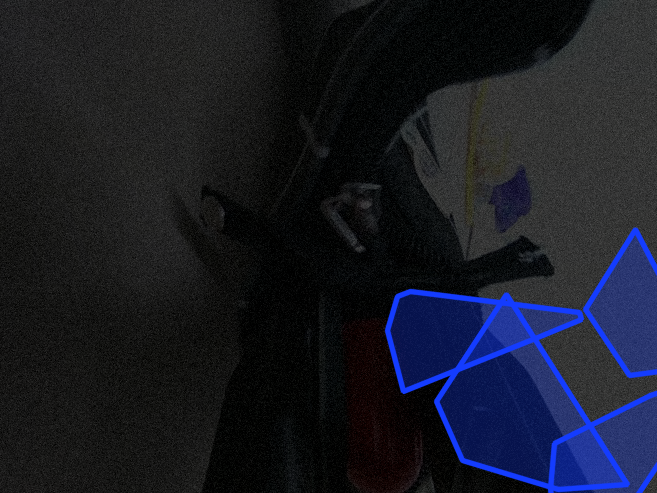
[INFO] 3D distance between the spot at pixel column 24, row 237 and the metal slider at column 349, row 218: 56 millimetres.
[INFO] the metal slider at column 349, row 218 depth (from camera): 75 millimetres.
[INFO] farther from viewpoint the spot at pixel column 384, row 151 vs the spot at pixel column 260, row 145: The spot at pixel column 260, row 145.
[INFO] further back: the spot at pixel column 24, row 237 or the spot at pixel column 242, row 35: The spot at pixel column 242, row 35.
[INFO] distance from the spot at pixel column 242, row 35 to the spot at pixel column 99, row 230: 70 millimetres.
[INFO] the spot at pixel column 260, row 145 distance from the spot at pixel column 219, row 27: 33 millimetres.
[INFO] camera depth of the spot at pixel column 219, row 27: 106 millimetres.
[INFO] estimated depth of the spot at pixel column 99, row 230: 79 millimetres.
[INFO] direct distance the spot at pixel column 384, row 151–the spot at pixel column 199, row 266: 55 millimetres.
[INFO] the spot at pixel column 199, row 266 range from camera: 101 millimetres.
